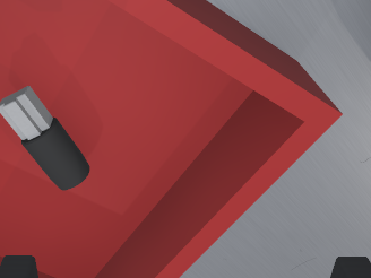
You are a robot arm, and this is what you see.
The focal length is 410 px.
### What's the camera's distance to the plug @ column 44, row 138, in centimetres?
13.8 cm or so.

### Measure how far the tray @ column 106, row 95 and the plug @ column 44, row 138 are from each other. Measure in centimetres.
approx 2.7 cm

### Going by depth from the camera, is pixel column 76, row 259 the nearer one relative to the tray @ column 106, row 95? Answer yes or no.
No

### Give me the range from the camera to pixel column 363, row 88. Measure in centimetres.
That's 15.9 cm.

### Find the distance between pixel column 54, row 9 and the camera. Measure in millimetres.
128 mm or so.

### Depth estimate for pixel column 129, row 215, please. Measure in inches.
I'd say 7.0 in.

